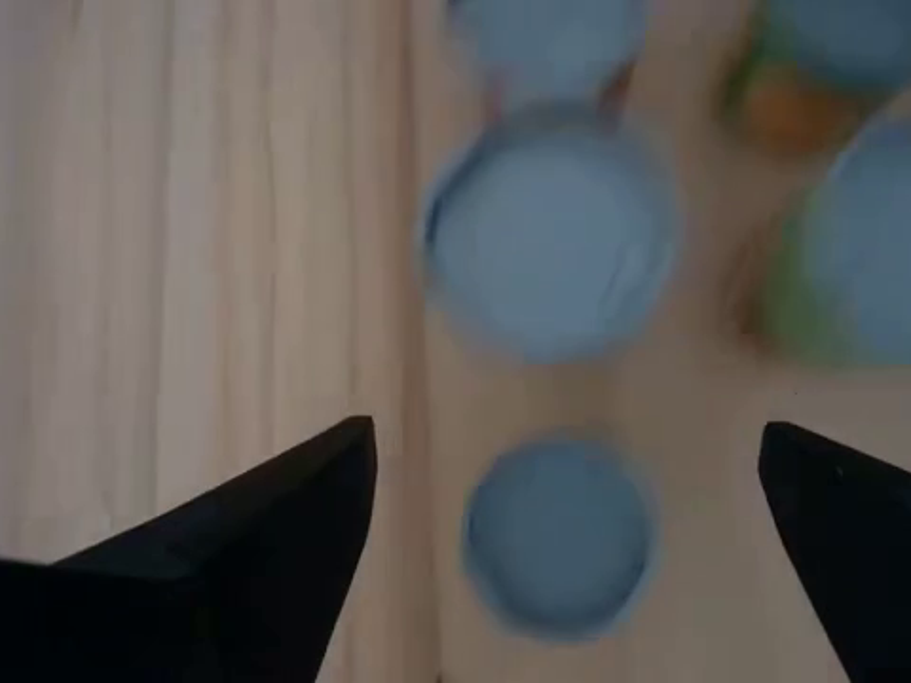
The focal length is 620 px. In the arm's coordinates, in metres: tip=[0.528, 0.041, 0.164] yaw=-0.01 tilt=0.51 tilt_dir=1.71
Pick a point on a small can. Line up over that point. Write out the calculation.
Small can: at (562, 532)
Going straight down, the gripper lands at: (585, 451)
Error right in the image ≈ -0.008 m
Error up in the image ≈ -0.025 m
Image right, in the arm's axes = (cos(yaw), sin(yaw)) = (cos(-0.01), sin(-0.01)) = (1.000, -0.010)
Image up, in the arm's axes = (-sin(yaw), cos(yaw)) = (0.010, 1.000)
Move = error right × image right + error up × image up = -0.008 × (1.000, -0.010) + (-0.025) × (0.010, 1.000) = (-0.008, -0.025) m
Goal = tip + move = (0.528, 0.041) + (-0.008, -0.025) = (0.520, 0.016) m
Length of the move = √((-0.008)² + (-0.025)²) = 0.026 m
Lined up already (within 0.02 m)? 0.026 ≥ 0.02, so no
